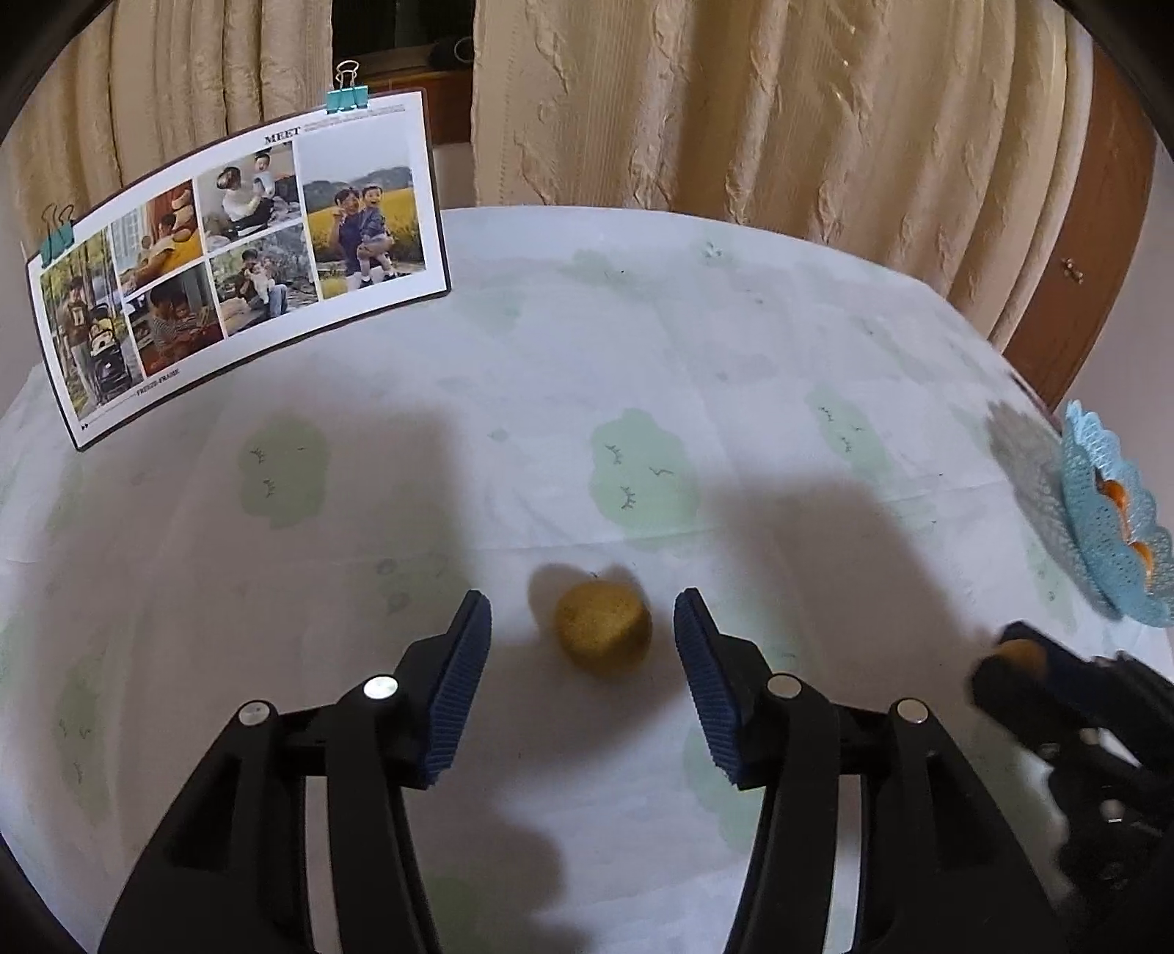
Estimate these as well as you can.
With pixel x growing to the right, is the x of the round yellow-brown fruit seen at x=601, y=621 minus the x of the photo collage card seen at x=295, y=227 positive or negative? positive
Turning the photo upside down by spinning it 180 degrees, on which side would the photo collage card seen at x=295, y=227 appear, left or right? right
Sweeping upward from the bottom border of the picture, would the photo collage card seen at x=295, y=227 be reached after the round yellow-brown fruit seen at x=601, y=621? yes
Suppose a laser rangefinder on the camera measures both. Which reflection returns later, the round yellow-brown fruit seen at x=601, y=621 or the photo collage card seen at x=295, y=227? the photo collage card
